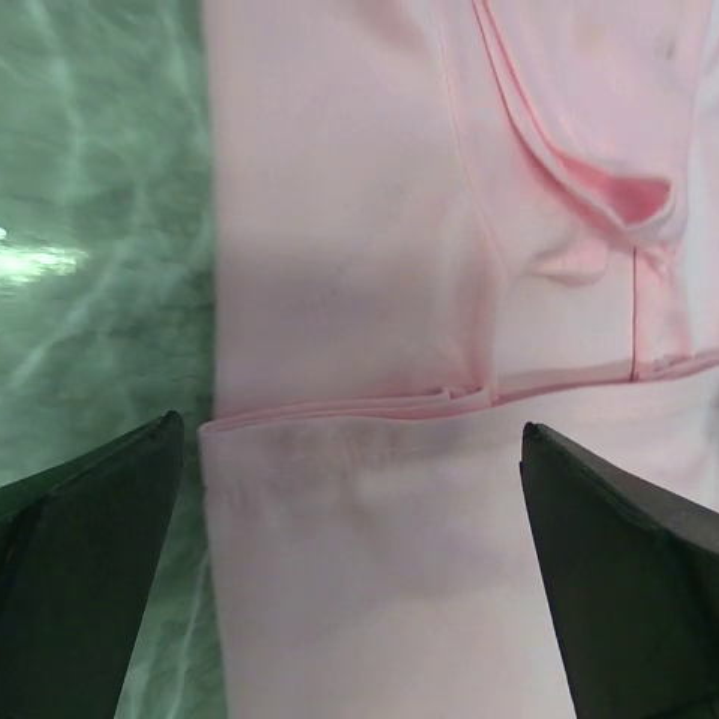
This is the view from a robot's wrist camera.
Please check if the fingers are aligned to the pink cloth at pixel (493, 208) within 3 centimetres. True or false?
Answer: false
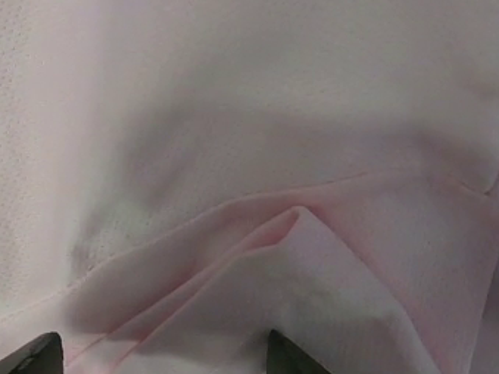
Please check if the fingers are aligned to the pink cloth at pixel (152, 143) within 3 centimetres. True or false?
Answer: false
